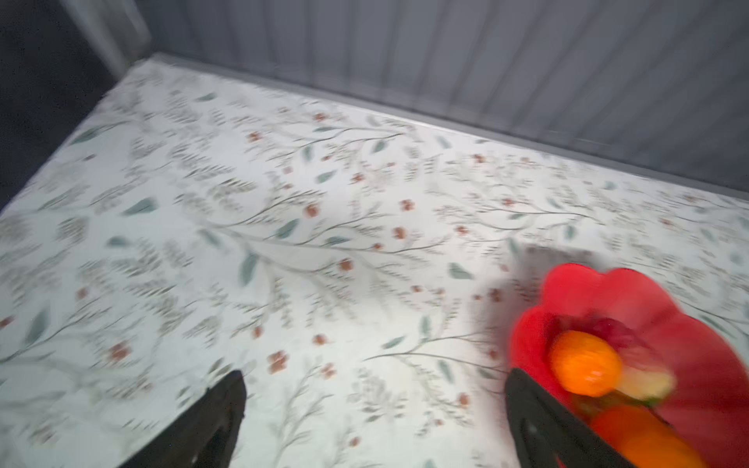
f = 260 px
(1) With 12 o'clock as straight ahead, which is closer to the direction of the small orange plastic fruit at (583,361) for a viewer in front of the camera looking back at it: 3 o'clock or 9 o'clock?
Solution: 9 o'clock
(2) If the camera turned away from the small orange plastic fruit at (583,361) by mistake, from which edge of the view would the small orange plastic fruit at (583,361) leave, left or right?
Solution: right
